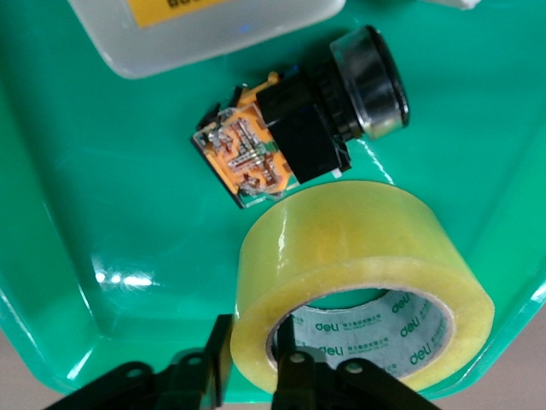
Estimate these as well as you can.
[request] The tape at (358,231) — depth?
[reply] 12.2 centimeters
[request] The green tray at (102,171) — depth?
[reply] 14.1 centimeters
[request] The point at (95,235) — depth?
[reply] 16.2 centimeters
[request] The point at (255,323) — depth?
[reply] 12.8 centimeters
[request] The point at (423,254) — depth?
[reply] 11.5 centimeters
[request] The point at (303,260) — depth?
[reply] 11.9 centimeters
